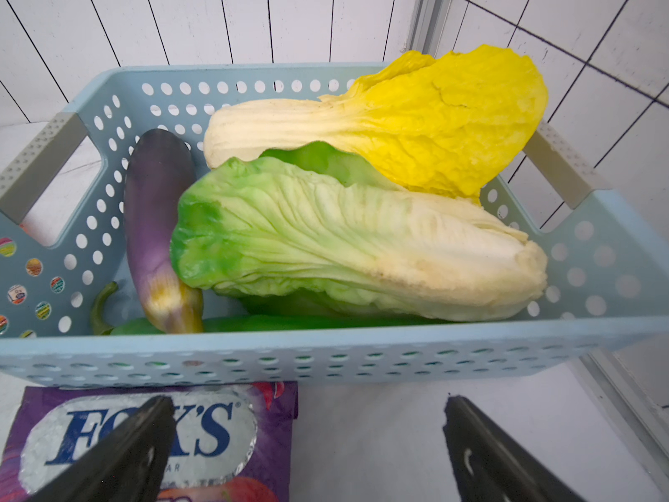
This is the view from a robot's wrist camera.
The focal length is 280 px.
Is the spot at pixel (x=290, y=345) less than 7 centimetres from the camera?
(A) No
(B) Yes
A
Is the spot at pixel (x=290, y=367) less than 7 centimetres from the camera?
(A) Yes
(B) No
B
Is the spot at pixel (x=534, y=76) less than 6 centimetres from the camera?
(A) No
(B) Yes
A
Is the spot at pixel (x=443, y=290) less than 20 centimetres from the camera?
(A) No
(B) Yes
B
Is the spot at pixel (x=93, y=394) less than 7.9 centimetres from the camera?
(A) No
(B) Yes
A
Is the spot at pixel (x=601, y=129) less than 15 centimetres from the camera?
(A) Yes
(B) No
B
